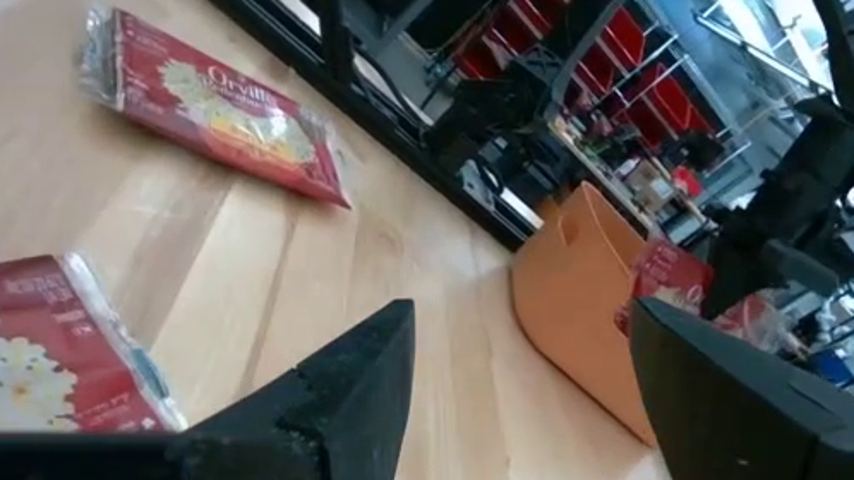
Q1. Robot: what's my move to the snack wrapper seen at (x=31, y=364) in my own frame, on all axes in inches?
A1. 5.8 inches left, 1.8 inches down and 2.0 inches forward

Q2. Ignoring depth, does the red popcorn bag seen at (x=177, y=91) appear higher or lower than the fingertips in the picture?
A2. higher

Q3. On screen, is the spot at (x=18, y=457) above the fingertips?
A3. no

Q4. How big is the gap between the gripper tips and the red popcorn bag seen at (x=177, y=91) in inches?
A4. 11.4 inches

